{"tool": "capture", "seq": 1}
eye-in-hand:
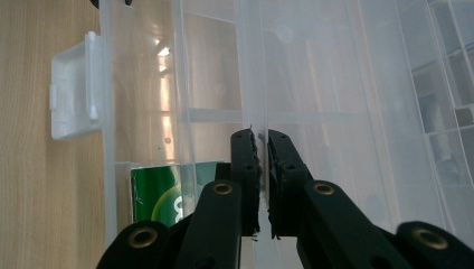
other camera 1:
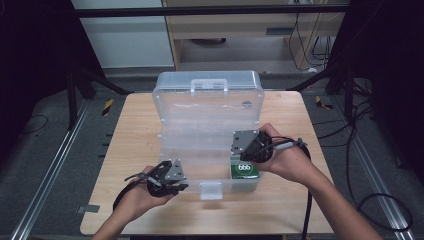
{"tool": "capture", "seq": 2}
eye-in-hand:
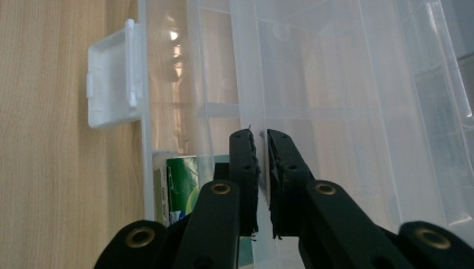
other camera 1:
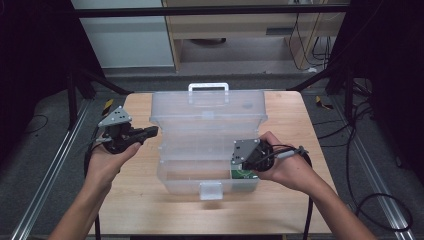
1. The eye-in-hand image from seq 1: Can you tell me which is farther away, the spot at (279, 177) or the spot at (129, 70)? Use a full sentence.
For the spot at (279, 177) versus the spot at (129, 70), the deeper object is the spot at (129, 70).
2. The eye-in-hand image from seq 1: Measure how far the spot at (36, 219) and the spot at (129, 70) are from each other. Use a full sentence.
The straight-line distance between the spot at (36, 219) and the spot at (129, 70) is 0.163 m.
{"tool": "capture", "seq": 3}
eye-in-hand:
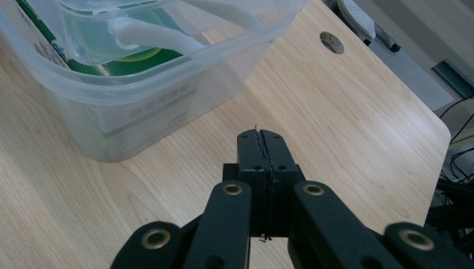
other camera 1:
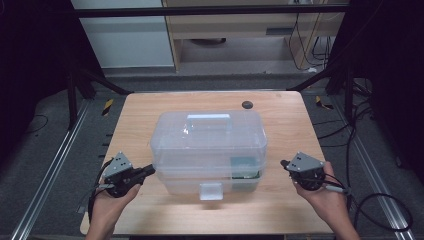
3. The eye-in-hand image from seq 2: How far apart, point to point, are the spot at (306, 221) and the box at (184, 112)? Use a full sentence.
A straight line from the spot at (306, 221) to the box at (184, 112) would be 0.217 m long.
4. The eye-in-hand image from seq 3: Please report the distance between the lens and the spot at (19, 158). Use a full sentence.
The camera depth at the spot at (19, 158) is 0.164 m.
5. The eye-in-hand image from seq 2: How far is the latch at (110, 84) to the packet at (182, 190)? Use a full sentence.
The segment joining the latch at (110, 84) and the packet at (182, 190) has a length of 0.096 m.
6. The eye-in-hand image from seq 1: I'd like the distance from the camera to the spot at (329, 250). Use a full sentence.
Seen from the camera, the spot at (329, 250) lies at a depth of 0.055 m.
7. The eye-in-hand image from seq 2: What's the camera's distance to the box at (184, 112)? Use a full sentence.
In camera coordinates, the box at (184, 112) has a depth of 0.269 m.
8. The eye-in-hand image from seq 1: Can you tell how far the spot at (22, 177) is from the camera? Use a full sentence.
The distance from the camera to the spot at (22, 177) is 0.204 m.
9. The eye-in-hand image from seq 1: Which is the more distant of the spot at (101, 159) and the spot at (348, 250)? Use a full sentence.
When the spot at (101, 159) and the spot at (348, 250) are compared by camera distance, the farther is the spot at (101, 159).
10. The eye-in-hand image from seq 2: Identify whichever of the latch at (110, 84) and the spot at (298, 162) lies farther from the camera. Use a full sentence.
Of the latch at (110, 84) and the spot at (298, 162), the camera is farther from the latch at (110, 84).
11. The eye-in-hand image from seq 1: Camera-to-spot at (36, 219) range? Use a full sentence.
The spot at (36, 219) sits 0.202 m from the camera.
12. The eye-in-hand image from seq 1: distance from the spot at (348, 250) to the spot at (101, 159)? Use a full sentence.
As the crow flies, the spot at (348, 250) to the spot at (101, 159) is 0.240 m.
